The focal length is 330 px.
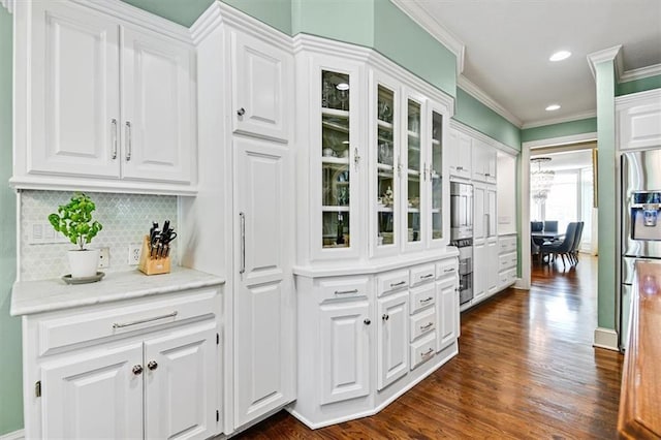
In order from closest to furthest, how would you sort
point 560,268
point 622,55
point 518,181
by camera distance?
point 622,55
point 518,181
point 560,268

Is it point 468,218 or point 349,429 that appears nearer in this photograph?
point 349,429

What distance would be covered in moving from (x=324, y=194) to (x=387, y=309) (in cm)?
88

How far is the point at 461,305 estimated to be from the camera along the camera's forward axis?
154 inches

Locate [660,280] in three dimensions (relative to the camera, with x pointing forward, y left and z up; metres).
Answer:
(1.54, -1.54, -0.28)

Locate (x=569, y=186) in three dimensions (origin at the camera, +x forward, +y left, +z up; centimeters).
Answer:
(1076, -783, 110)

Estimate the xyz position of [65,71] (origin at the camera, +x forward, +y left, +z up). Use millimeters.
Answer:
(1571, 1268, 709)

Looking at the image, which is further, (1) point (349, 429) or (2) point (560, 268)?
(2) point (560, 268)

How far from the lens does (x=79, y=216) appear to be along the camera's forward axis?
1.58m

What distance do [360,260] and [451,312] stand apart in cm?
130

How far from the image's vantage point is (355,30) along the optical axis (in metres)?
2.05

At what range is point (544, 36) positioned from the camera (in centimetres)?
296

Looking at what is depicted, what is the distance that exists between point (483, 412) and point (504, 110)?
435 cm

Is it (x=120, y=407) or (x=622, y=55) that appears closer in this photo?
(x=120, y=407)

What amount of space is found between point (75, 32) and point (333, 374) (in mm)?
2266

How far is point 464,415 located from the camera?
2.07 m

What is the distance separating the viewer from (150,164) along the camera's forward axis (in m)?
1.83

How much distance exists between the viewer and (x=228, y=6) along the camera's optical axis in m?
1.69

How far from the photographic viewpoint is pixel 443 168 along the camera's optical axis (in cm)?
294

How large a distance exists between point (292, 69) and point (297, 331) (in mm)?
1611

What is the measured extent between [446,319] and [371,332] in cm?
105

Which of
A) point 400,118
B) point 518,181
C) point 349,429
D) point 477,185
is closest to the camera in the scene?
point 349,429

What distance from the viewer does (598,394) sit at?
2307mm
